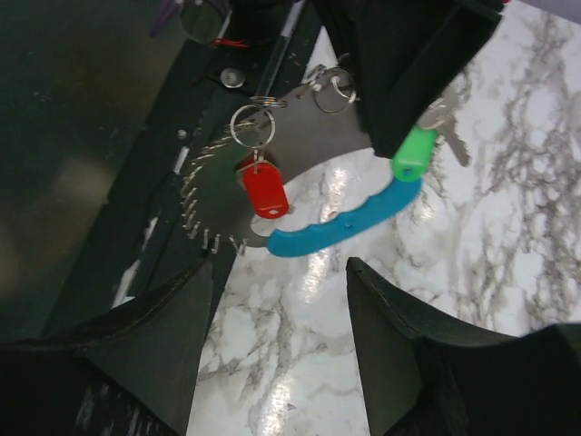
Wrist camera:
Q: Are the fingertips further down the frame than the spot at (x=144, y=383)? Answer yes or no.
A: No.
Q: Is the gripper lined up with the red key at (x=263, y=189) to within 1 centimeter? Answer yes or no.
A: No
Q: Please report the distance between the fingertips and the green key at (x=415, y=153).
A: Estimated at 10.3 centimeters.
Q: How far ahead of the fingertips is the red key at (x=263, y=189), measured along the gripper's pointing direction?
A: Something like 6.6 centimeters.
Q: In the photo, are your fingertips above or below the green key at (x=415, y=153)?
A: In the photo, the fingertips are below the green key at (x=415, y=153).
